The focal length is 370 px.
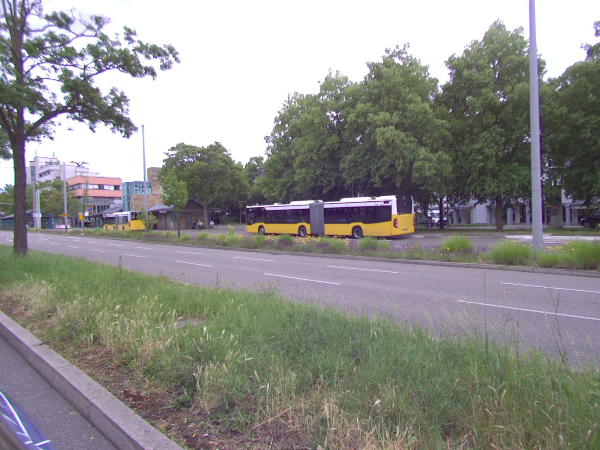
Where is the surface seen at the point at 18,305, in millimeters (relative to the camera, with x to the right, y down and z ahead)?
(-4965, 1372, 6740)

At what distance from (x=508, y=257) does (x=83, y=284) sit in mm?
12384

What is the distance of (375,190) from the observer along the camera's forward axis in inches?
1330

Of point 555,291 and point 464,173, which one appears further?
point 464,173

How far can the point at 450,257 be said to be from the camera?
13.9 metres

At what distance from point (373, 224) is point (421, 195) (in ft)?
19.5

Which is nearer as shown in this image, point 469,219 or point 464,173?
point 464,173

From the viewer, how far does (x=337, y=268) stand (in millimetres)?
13050

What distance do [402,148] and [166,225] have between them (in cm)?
4446

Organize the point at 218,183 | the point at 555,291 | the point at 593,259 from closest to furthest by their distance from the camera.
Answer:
the point at 555,291, the point at 593,259, the point at 218,183

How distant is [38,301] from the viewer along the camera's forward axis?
234 inches

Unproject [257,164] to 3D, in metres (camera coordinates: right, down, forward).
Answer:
(-9.08, -12.61, 79.92)

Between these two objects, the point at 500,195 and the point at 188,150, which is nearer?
the point at 500,195

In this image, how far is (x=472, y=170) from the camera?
1121 inches

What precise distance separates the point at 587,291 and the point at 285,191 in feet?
106

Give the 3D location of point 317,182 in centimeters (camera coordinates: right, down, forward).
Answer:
(172, -421, 3767)

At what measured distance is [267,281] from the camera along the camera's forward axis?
1000 centimetres

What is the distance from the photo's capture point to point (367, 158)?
1151 inches

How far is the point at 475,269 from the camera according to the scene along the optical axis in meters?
12.6

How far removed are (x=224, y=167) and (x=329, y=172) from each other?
2184cm

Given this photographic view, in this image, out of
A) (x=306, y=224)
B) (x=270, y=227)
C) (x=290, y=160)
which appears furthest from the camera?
(x=290, y=160)

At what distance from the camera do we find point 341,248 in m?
18.0

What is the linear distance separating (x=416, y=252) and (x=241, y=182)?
134 ft
